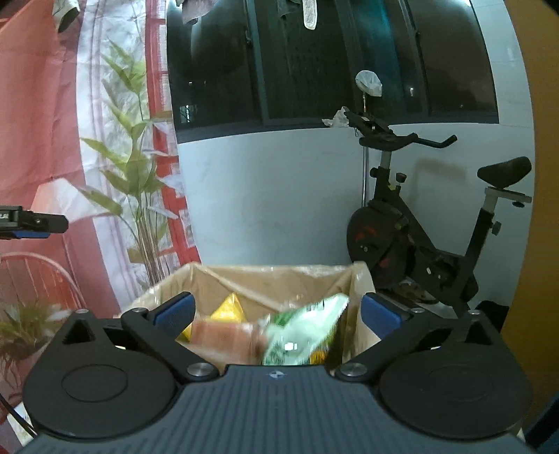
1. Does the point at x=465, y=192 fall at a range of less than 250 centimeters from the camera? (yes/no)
Yes.
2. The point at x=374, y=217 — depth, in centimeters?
~128.9 centimeters.
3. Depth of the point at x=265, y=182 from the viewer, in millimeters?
~1338 millimeters.
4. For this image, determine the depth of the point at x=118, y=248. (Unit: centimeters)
~66.2 centimeters.
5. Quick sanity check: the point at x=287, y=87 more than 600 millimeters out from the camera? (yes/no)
Yes.
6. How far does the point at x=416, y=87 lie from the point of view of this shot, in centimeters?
~122.2 centimeters.
